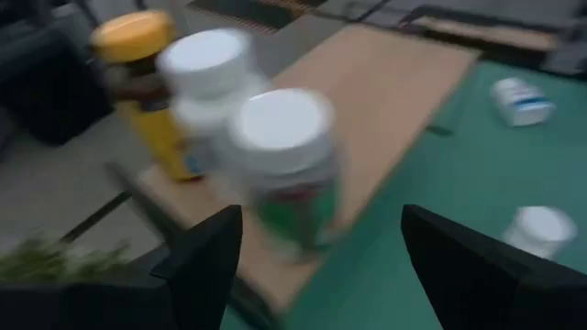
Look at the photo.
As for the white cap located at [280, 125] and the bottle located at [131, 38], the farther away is the bottle.
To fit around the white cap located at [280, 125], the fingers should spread 2.0 inches.
